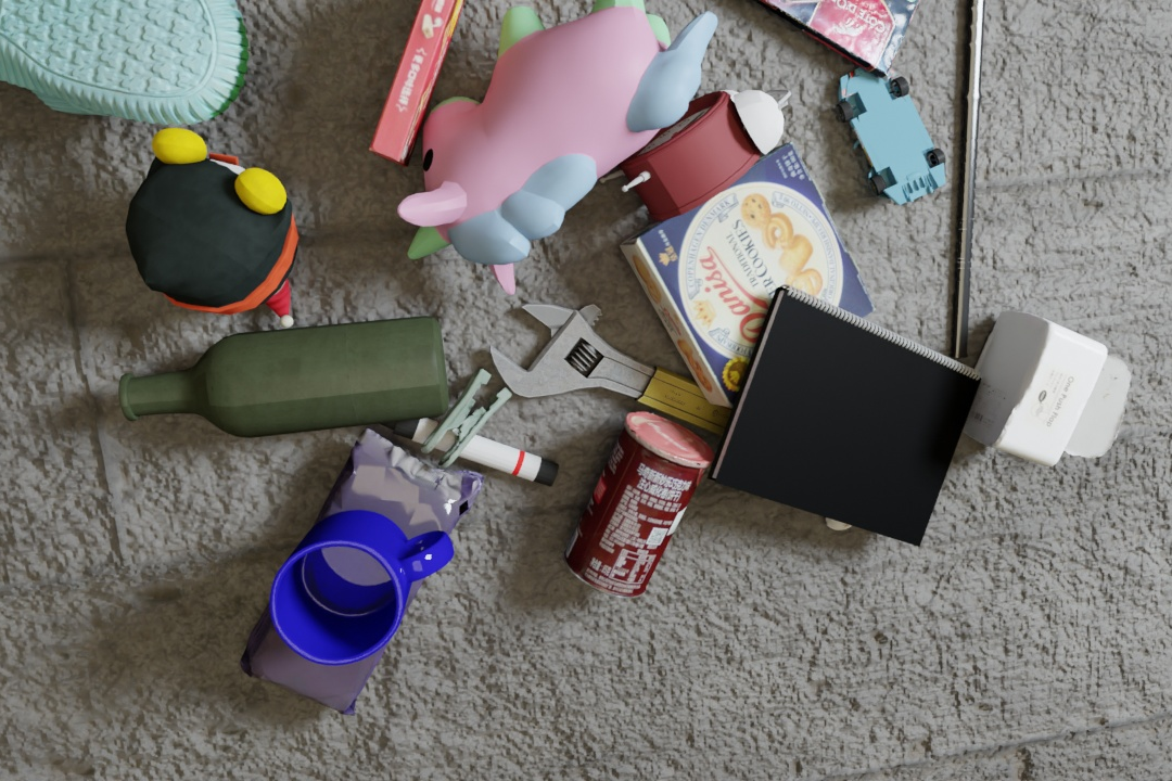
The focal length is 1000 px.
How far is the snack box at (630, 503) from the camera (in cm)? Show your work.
Endpoints: (676, 422), (599, 589)
Real size ~ 13.6 cm
Size in the image = sqrt((676 - 599)**2 + (589 - 422)**2) = 184 px
Distance = focal length * real size / size in the image = 1000 * 13.6 / 184 = 73.9 cm
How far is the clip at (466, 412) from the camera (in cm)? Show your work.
Endpoints: (490, 375), (423, 453)
Real size ~ 7.5 cm
Size in the image = sqrt((490 - 423)**2 + (453 - 375)**2) = 103 px
Distance = focal length * real size / size in the image = 1000 * 7.5 / 103 = 72.8 cm
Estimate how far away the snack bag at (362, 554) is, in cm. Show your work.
Endpoints: (428, 464), (291, 691)
Real size ~ 19.2 cm
Size in the image = sqrt((428 - 291)**2 + (691 - 464)**2) = 265 px
Distance = focal length * real size / size in the image = 1000 * 19.2 / 265 = 72.5 cm
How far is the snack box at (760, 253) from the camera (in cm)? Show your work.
Endpoints: (664, 328), (834, 226)
Real size ~ 14.7 cm
Size in the image = sqrt((834 - 664)**2 + (328 - 226)**2) = 198 px
Distance = focal length * real size / size in the image = 1000 * 14.7 / 198 = 74.2 cm
